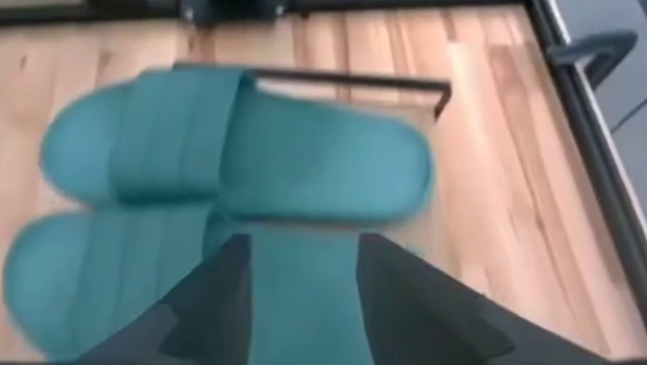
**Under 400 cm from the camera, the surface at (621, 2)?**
Yep.

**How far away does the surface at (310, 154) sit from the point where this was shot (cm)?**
34.4 cm.

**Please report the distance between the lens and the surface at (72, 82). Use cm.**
55.1 cm.

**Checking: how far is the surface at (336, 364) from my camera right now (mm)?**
289 mm.

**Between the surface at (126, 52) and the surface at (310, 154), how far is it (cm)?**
35.2 cm.

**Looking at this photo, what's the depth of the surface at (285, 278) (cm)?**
31.0 cm.

